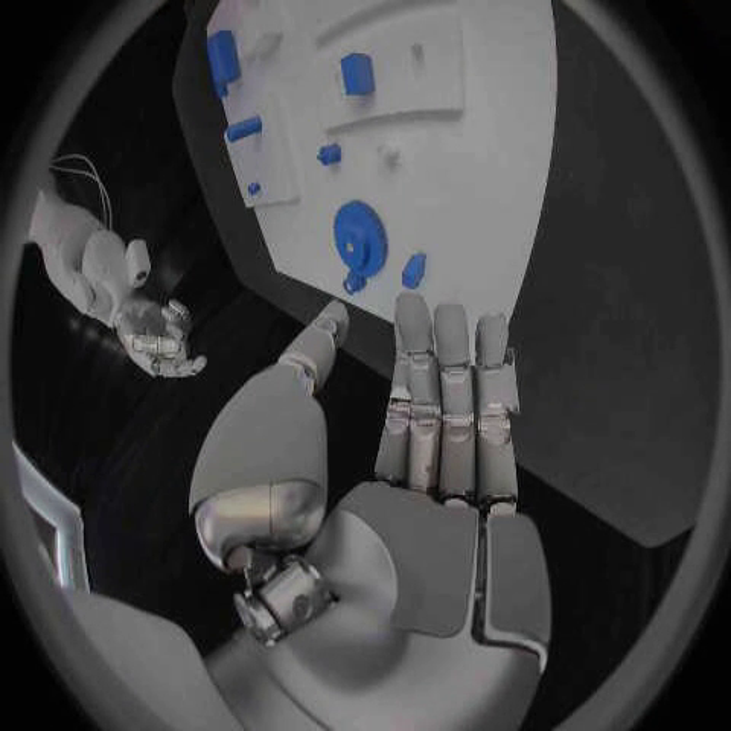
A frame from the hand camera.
Query: Determine the distance from the spot at pixel x=421, y=247 to the spot at pixel x=468, y=285. Use m. No need to be exact. Return JSON.
Result: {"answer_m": 0.05}
Query: Which one is less deep in the scene, the spot at pixel x=218, y=200 or the spot at pixel x=421, y=247? Return JSON.
Result: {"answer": "spot at pixel x=421, y=247"}
Query: what's the real distance the spot at pixel x=323, y=270 to the spot at pixel x=338, y=213
Use m. No need to be exact. Return JSON.
Result: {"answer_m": 0.09}
Query: What's the depth of the spot at pixel x=323, y=270 in this frame? Use m. No need to be exact. Return JSON.
Result: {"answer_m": 0.25}
